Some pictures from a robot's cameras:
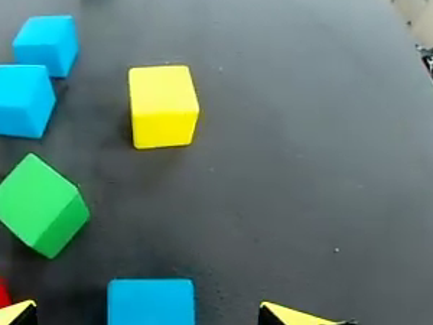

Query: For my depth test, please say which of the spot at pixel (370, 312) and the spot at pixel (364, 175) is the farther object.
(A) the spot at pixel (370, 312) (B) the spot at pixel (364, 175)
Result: (B)
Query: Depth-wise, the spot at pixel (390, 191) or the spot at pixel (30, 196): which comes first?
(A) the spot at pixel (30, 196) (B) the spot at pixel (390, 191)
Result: (A)
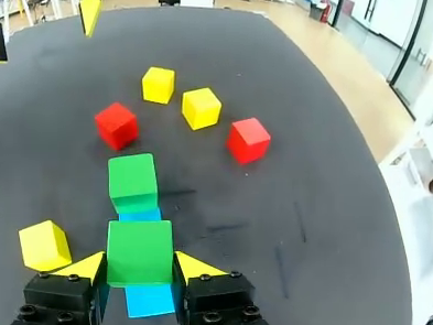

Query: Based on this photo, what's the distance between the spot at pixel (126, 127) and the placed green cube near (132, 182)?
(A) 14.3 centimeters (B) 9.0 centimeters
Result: (B)
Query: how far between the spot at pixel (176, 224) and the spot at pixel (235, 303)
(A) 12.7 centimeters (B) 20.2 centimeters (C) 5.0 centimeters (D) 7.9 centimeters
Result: (A)
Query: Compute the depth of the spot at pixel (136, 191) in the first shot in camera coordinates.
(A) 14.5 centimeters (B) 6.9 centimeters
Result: (A)
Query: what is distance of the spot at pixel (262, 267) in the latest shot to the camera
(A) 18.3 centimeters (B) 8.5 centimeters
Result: (A)
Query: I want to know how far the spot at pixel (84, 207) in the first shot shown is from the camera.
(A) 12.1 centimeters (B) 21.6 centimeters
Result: (A)
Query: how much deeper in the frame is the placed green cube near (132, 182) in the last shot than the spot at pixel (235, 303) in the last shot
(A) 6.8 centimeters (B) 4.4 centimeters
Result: (A)
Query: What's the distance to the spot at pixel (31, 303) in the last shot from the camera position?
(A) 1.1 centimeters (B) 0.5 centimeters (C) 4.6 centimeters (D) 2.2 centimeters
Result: (C)
